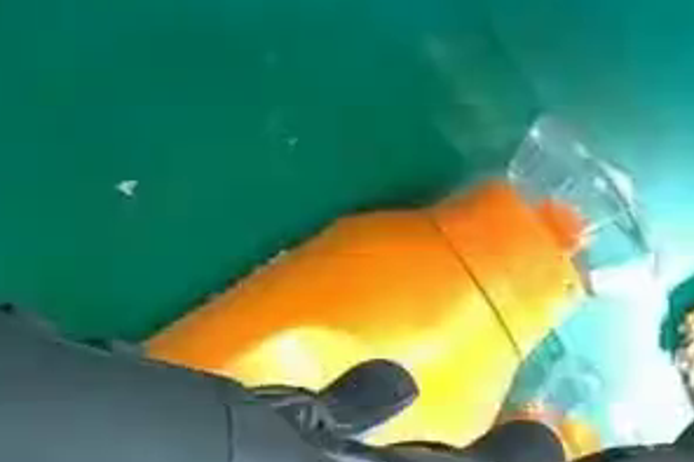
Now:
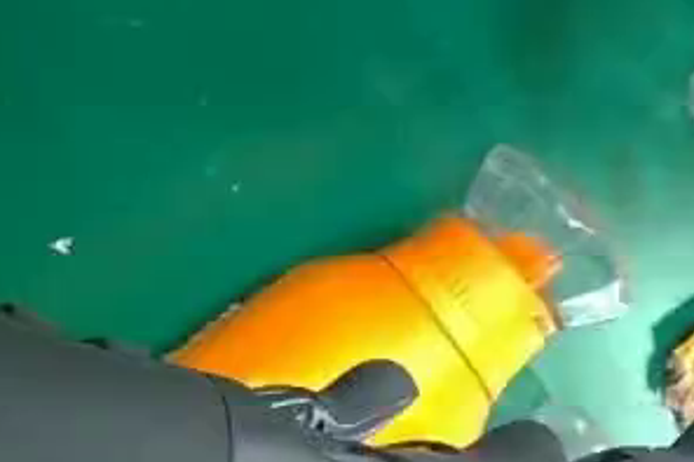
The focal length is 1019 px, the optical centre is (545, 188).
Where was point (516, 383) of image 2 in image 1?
[543, 344]
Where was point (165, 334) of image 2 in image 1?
[214, 275]
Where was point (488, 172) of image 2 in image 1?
[533, 142]
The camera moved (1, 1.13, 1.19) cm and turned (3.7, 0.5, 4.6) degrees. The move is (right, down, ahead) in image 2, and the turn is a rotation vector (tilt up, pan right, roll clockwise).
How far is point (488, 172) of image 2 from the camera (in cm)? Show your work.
Same point in image 1: (533, 142)
Lens distortion: small
Without the rotation = (533, 142) rotated by (-3.7, -0.5, -4.6) degrees = (523, 209)
Shift in y = 209 - 172 = 37 px
Pixels from centre = 209 - 188 = 21 px
Depth = (focal length · move down - pixels from centre · move ahead) / shift = (1019 · 1.13 - 21 · 1.19) / 37 = (1151.47 - 24.99) / 37 = 1126.48 / 37 = 30.4 cm
